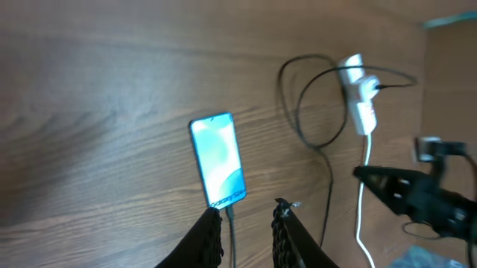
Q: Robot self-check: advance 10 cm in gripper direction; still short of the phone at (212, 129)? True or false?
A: true
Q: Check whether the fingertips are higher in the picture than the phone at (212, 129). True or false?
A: false
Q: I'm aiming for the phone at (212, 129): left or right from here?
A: left
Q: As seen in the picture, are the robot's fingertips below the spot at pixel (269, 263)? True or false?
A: false
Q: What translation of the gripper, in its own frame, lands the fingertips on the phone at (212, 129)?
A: 4.2 cm to the left, then 9.1 cm down, then 28.1 cm forward
